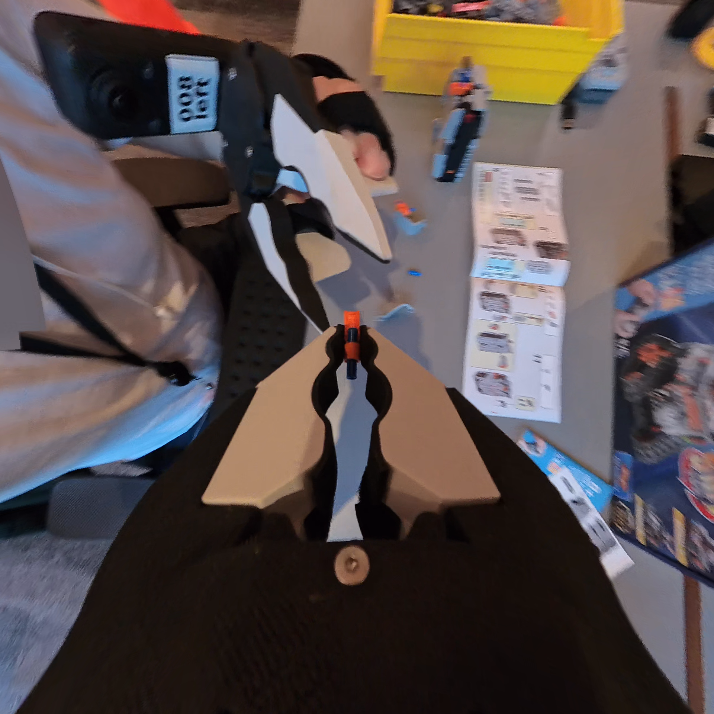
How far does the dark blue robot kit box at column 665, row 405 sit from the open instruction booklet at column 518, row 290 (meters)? Approx. 0.201m.
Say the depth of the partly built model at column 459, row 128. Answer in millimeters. Approx. 353mm.
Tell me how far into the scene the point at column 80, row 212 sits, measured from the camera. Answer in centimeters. Approx. 27.2cm.
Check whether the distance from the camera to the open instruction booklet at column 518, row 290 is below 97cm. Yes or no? Yes.
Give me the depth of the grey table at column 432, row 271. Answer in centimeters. Approx. 42.1cm.
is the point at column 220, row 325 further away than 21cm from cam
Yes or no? Yes.
